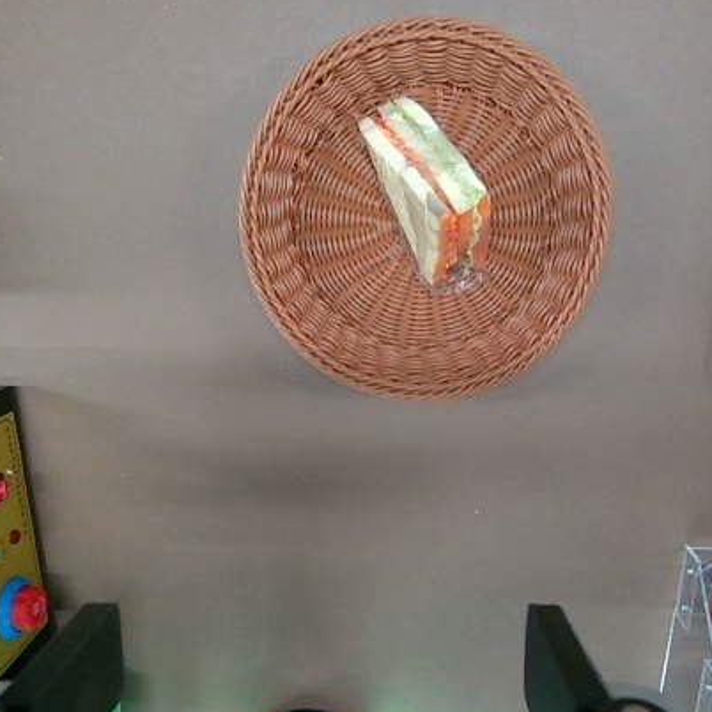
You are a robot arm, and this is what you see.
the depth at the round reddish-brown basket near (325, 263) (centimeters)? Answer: 59.7 cm
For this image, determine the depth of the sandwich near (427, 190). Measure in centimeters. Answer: 48.4 cm
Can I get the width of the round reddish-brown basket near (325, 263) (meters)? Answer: 0.290 m
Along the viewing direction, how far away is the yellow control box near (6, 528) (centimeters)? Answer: 63.8 cm
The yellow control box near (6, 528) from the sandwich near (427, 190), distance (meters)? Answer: 0.492 m
